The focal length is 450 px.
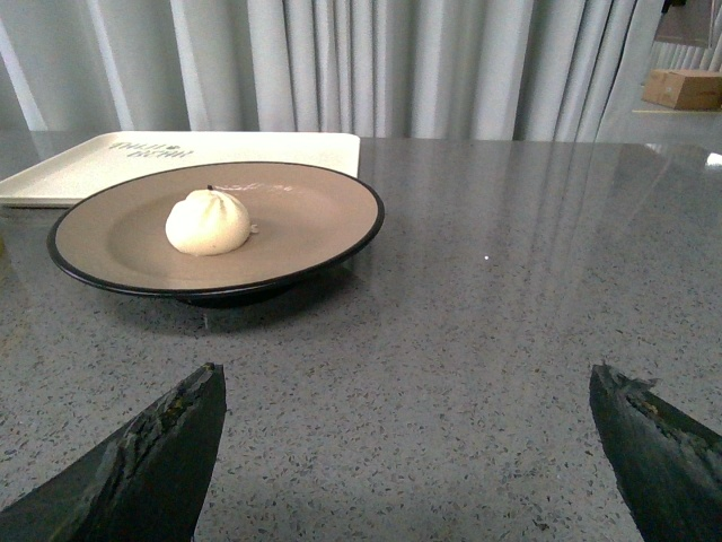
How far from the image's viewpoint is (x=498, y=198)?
486mm

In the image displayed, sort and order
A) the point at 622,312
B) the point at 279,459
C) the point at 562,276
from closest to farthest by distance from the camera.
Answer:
the point at 279,459
the point at 622,312
the point at 562,276

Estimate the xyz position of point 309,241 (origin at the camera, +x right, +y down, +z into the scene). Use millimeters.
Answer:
(-38, -26, 336)

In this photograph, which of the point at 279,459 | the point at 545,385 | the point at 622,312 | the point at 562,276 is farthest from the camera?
the point at 562,276

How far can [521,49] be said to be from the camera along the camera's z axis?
2.051 feet

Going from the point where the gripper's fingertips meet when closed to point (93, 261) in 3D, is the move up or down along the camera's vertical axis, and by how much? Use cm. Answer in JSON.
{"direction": "up", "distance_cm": 3.2}

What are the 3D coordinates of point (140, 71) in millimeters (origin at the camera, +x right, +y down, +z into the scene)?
(-340, -315, 685)

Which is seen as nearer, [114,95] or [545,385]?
[545,385]

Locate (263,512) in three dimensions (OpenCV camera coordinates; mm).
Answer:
(-38, 92, 174)

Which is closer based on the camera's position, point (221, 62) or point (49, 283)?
point (49, 283)

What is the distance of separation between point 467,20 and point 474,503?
0.653 m

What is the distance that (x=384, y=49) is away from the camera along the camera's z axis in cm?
63.2

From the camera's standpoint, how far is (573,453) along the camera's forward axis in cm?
20.0

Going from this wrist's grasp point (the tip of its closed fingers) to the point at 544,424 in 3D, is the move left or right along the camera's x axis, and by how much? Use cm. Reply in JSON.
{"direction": "right", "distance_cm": 8.0}

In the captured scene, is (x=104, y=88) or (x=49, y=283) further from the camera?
(x=104, y=88)

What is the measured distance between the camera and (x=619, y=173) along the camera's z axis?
0.575m

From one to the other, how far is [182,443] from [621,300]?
1.036 ft

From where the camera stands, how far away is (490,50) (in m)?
0.646

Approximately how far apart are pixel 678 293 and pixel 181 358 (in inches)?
13.38

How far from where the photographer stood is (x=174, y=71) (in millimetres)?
698

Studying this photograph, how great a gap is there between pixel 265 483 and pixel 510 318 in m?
0.182

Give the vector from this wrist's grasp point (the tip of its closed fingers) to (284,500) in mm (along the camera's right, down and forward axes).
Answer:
(-38, 67, 78)

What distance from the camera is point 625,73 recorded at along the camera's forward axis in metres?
0.640

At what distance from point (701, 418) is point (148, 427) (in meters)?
0.254

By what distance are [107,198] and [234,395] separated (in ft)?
0.696

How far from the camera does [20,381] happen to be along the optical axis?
0.770 ft

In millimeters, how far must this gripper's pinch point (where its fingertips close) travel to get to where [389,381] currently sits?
142
